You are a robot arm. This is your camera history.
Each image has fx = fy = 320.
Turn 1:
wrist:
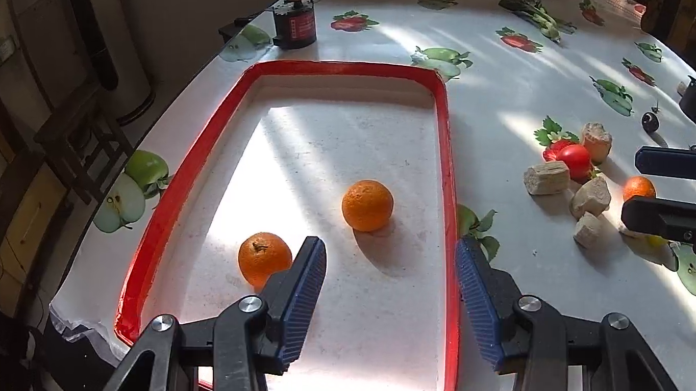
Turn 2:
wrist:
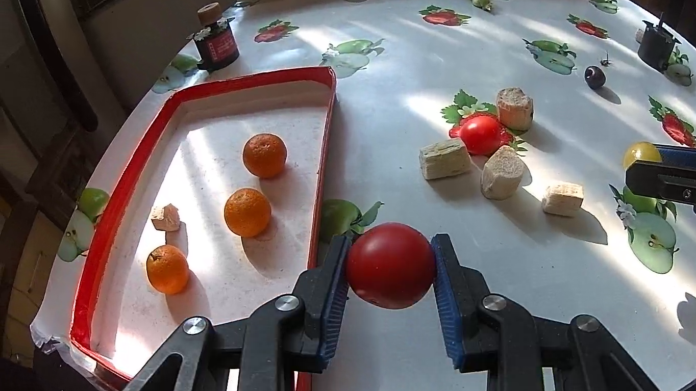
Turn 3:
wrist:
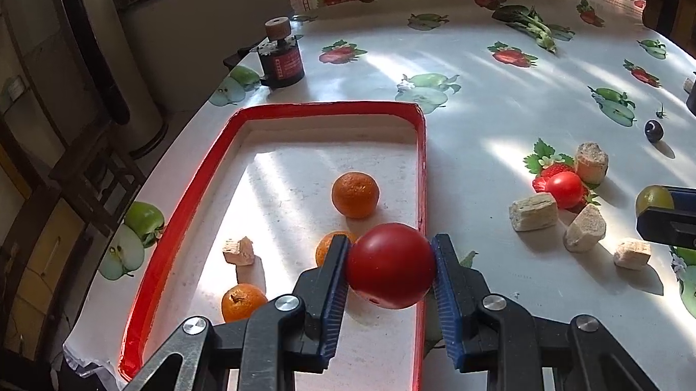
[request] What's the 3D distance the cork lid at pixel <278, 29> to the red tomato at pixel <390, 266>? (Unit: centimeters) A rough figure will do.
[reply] Roughly 37 centimeters.
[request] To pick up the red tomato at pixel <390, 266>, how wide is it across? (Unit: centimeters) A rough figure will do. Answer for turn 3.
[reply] Around 3 centimeters, I'd say.
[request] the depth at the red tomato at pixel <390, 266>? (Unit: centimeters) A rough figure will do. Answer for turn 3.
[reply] Somewhere near 10 centimeters.
